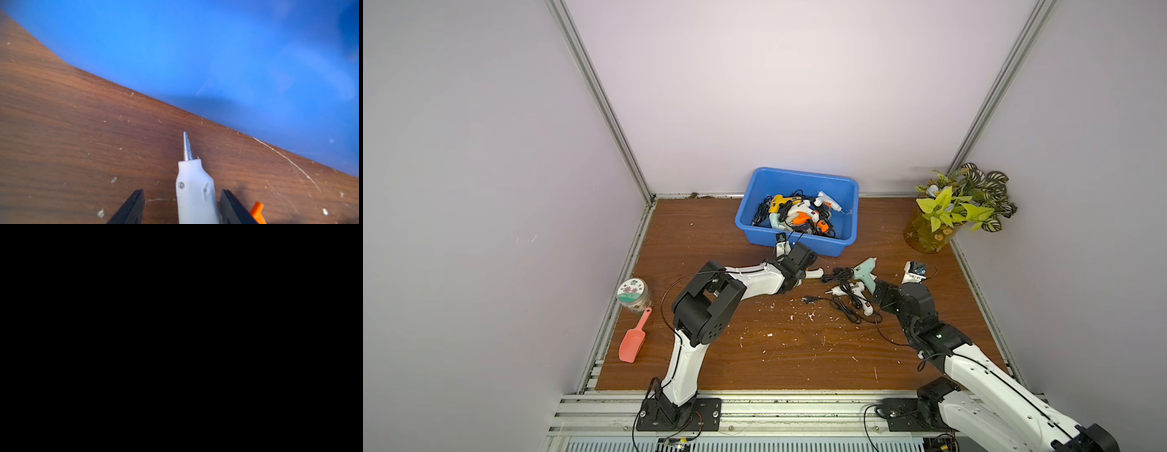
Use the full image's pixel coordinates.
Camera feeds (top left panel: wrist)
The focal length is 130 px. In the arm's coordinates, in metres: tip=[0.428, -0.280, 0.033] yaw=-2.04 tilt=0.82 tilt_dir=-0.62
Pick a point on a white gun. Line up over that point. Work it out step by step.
White gun: at (193, 189)
Spot straight below the gripper: (179, 191)
Offset right in the image ≈ 0.007 m
Offset up in the image ≈ 0.004 m
Image right, in the arm's axes = (cos(yaw), sin(yaw)) = (cos(-2.04), sin(-2.04)) = (-0.452, -0.892)
Image up, in the arm's axes = (-sin(yaw), cos(yaw)) = (0.892, -0.452)
Move = offset right × image right + offset up × image up = 0.007 × (-0.452, -0.892) + 0.004 × (0.892, -0.452) = (0.000, -0.008) m
Goal = tip + move = (0.428, -0.280) + (0.000, -0.008) = (0.428, -0.288) m
Distance to move = √(0.000² + (-0.008)²) = 0.008 m
Already lined up (within 0.02 m)? 0.008 < 0.02, so yes
